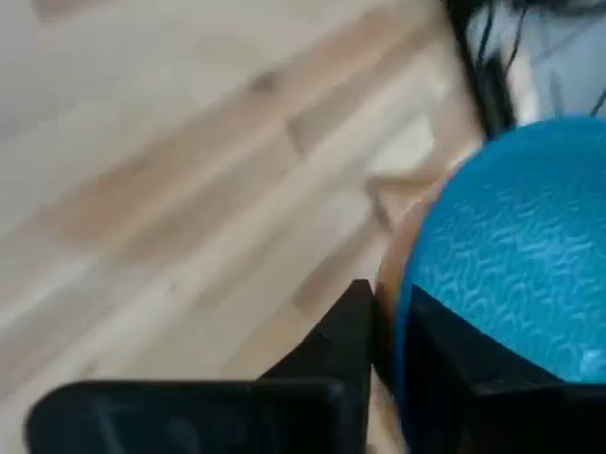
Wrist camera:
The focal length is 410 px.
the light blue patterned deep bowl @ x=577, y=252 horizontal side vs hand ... Right.
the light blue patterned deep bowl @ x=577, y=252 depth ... 5.5 inches.
